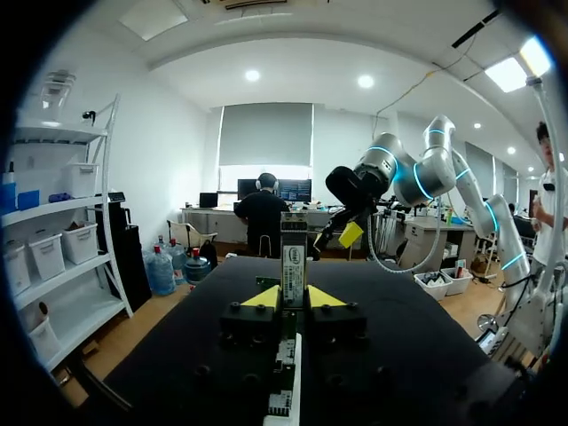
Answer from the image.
Q1. Farther one, the point at (252, 125) or the point at (157, 145)? Reply in plain English.
A1. Looks like the point at (252, 125).

Q2. Find an optical module. Give the pixel, then the depth in m.
A2. (293, 257), 0.11 metres

